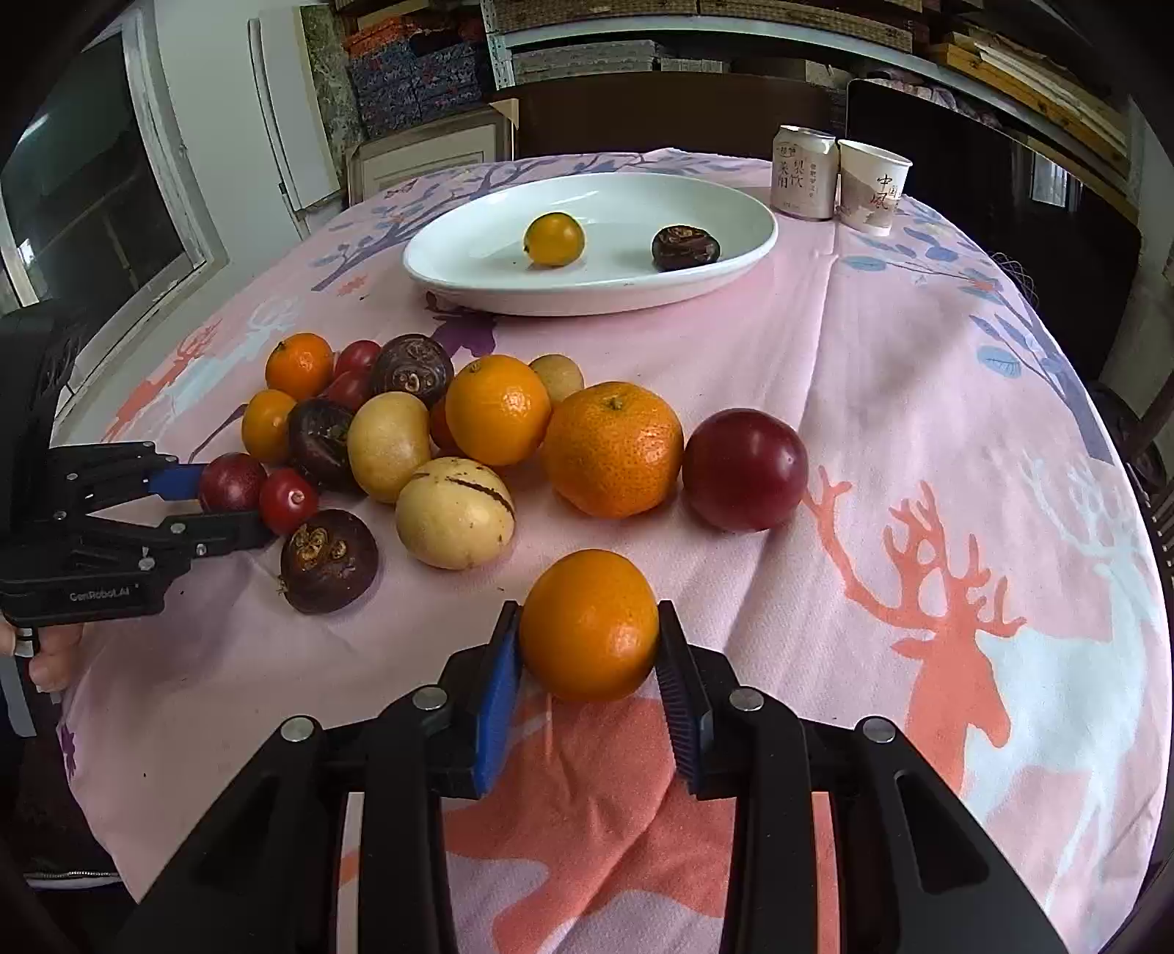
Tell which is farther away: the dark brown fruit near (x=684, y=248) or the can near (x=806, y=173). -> The can.
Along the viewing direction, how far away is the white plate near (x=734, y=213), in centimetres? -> 27.9cm.
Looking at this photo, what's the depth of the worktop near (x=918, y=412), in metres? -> 0.168m.
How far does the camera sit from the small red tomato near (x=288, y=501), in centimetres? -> 15.5cm.
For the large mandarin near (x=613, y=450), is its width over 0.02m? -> Yes.
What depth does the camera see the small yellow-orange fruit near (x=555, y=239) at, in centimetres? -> 24.6cm.
